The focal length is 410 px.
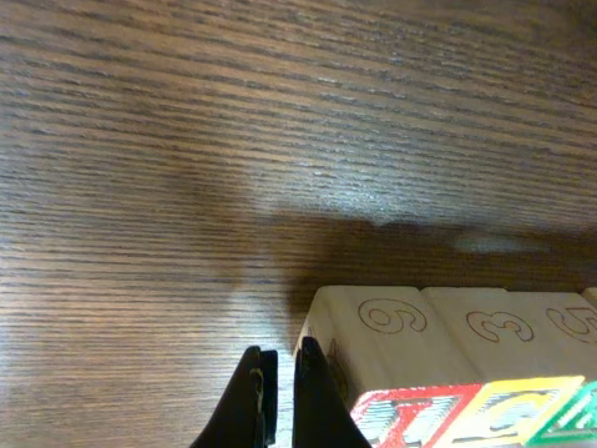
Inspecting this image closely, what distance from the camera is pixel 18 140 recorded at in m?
0.066

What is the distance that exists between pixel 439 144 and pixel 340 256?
0.034 metres

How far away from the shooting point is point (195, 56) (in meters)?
0.066

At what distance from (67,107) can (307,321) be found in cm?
7.4

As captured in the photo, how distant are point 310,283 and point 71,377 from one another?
0.220 ft

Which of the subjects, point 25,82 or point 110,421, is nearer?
point 25,82

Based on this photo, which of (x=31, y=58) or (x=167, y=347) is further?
(x=167, y=347)

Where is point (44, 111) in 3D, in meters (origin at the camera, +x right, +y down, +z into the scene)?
(-0.042, -0.019, 0.064)

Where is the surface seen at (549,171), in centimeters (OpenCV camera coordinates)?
(6.0, -1.3, 10.1)

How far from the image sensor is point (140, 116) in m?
0.069

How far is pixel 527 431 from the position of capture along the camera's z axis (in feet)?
0.360

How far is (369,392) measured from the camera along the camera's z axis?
81mm

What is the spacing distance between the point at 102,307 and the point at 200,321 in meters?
0.023

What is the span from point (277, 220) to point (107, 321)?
0.156 ft

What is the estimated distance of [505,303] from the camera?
0.378 feet

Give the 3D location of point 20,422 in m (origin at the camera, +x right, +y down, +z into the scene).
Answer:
(-0.077, 0.055, 0.106)

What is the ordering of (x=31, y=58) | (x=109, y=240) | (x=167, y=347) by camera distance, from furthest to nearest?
(x=167, y=347) → (x=109, y=240) → (x=31, y=58)

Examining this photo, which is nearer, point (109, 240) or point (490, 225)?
point (109, 240)

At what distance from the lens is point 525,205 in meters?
0.105

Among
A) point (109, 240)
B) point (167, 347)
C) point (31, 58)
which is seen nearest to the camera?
point (31, 58)

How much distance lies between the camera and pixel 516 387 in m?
0.094

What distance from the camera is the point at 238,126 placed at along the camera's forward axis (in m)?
0.074

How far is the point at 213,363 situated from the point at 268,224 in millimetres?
48
